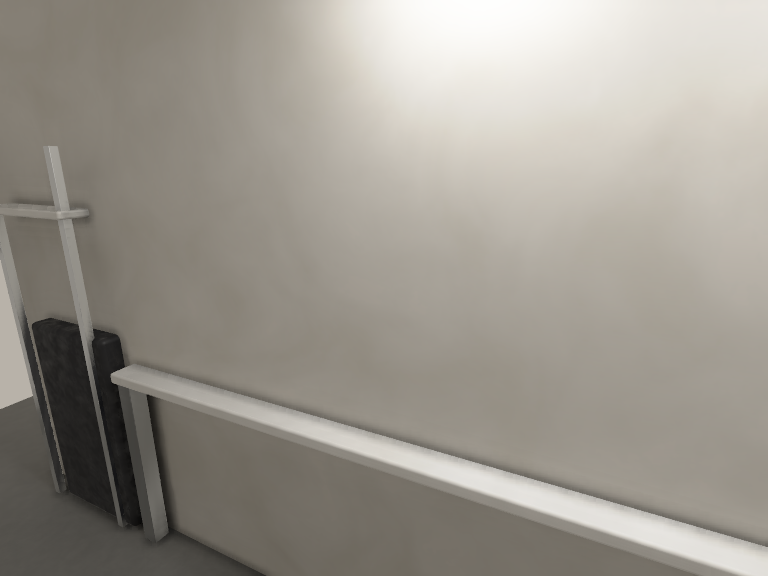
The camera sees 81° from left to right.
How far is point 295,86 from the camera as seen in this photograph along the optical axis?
3.477 feet

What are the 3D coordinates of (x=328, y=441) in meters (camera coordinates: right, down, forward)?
(-0.145, 0.400, 1.178)

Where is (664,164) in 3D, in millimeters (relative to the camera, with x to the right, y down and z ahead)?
(481, -212, 776)

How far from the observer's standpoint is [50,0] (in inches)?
53.59

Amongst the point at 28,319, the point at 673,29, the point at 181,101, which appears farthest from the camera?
the point at 28,319

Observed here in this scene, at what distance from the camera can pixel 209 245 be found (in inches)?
51.77

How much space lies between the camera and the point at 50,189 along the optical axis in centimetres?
160.0

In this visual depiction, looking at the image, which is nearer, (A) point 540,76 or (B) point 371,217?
(A) point 540,76

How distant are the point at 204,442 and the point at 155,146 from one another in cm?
97.7

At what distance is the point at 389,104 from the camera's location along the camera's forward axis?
0.969 metres

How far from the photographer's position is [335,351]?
1.202 metres

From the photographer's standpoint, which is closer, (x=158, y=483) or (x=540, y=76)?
(x=540, y=76)

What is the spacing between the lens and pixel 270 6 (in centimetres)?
103.8

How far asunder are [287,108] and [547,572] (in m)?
1.270

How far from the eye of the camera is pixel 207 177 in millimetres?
1253

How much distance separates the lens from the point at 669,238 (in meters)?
0.800

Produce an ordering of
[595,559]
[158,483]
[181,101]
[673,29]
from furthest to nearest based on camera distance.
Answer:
[158,483] → [181,101] → [595,559] → [673,29]

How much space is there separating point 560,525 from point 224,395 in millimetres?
996

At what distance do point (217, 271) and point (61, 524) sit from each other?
1374mm

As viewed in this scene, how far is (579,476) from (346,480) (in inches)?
25.06

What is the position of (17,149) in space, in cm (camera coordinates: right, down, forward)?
(-132.1, -49.9, 163.0)

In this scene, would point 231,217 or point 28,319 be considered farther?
point 28,319

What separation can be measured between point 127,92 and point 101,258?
0.579 metres
